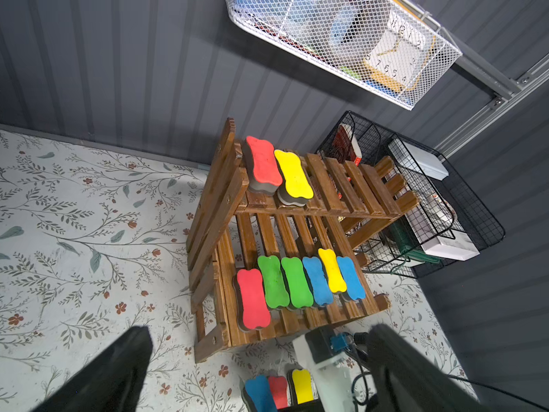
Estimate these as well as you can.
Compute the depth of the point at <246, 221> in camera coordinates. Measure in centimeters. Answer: It's 38.4 centimeters away.
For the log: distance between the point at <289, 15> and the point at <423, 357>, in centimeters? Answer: About 38.4 centimeters.
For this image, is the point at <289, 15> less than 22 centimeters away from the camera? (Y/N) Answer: N.
